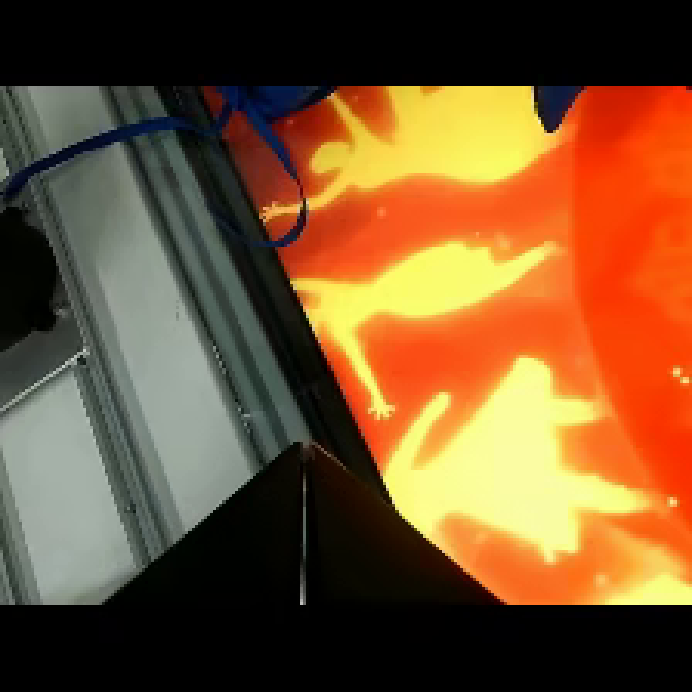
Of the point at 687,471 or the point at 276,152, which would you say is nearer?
the point at 687,471

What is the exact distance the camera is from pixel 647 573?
1.143ft

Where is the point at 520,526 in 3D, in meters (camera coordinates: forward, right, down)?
(0.379, 0.118, 0.076)

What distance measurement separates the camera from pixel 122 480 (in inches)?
20.20

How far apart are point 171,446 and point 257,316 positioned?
10.9 cm

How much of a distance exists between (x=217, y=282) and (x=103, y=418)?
0.135 m

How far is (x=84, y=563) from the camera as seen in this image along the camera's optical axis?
512mm

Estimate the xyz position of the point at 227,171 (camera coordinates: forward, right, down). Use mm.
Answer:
(528, -55, -158)

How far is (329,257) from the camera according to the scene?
47.1cm

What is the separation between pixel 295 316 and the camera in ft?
1.565

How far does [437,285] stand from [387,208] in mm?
67

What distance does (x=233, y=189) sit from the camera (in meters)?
0.521

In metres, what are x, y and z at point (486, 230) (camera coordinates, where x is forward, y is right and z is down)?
(0.421, 0.110, -0.091)

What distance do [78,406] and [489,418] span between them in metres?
0.314

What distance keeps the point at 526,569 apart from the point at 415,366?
0.130 m

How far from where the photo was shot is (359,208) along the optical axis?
468mm

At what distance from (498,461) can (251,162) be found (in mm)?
283

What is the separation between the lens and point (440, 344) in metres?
0.419

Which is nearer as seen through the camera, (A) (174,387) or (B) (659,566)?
(B) (659,566)

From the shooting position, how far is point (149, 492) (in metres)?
0.499
